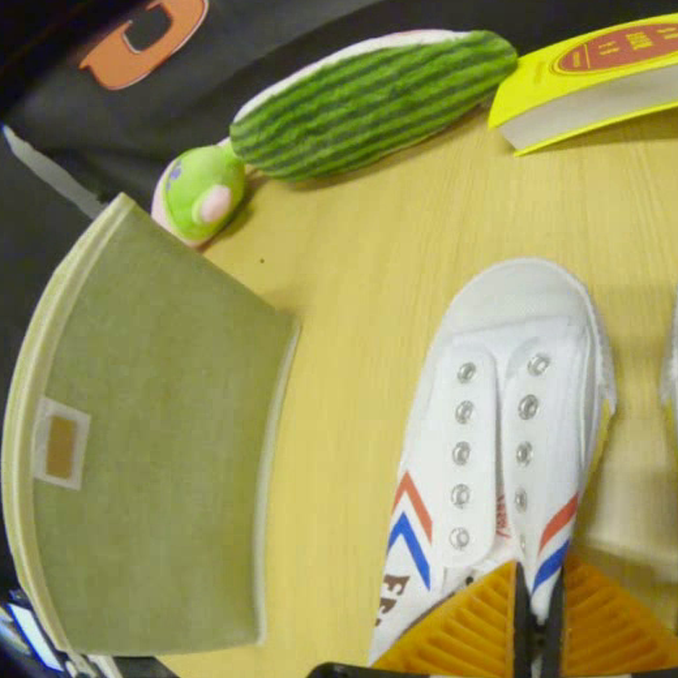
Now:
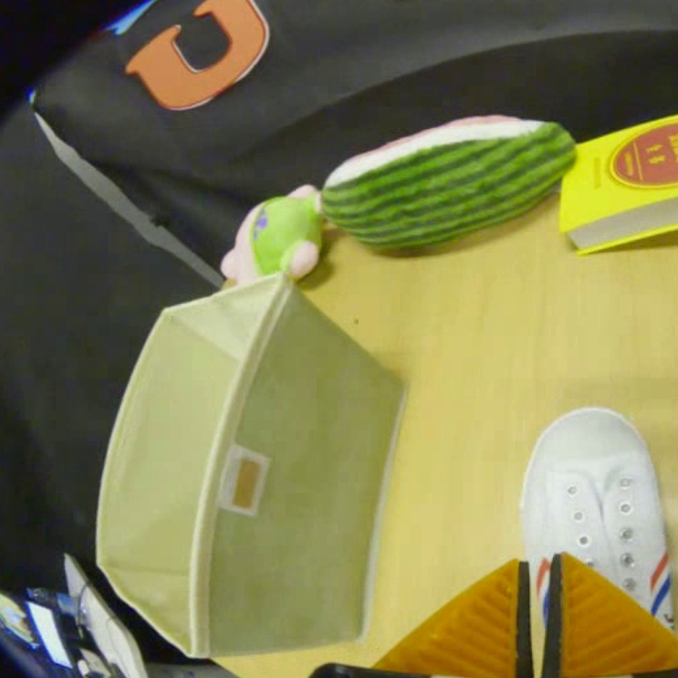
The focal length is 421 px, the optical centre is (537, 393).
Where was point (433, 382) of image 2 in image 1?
[328, 319]
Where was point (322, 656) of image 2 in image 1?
[234, 663]
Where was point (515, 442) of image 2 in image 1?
[417, 387]
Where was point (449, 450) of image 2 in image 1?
[337, 403]
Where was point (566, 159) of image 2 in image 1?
[503, 64]
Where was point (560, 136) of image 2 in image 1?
[493, 40]
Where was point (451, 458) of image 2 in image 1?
[339, 413]
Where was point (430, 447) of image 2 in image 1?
[317, 401]
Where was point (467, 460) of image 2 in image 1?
[356, 416]
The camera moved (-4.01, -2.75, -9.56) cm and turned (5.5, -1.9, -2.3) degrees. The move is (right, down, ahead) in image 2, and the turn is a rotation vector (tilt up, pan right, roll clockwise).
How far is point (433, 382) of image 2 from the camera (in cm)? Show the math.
Match in image 1: (328, 319)
Lens distortion: too large to triangulate
Estimated depth ~ 36.2 cm
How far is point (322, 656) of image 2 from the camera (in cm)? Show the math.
Match in image 1: (234, 663)
Lens distortion: too large to triangulate
Estimated depth ~ 25.7 cm
